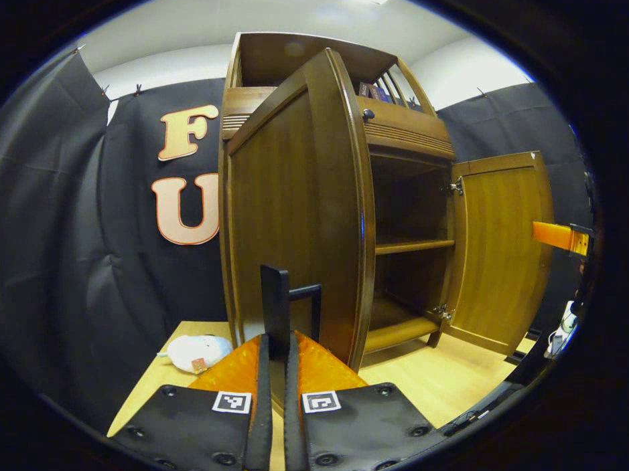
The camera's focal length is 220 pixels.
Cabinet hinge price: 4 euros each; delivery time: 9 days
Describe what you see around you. A tall brown wooden cabinet stands in front of my gripper, with its doors open and its visible lower shelves looking empty. Dark curtains hang behind it, with large decorative letters on the left. Below is a light wood-toned surface with a white object on it.
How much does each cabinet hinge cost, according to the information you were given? Each cabinet hinge costs 4 euros.
What is the range offset of the spot at pixel (191, 247) behind the point @ (197, 352) in centimetres? Tell me briefly. My estimate is 32.6 cm.
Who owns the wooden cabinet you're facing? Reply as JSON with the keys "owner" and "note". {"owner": null, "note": "The photo doesn't show who owns the cabinet, so I can't tell."}
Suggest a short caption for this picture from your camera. A robot gripper reaches toward an open wooden cabinet in a room lined with black curtains.
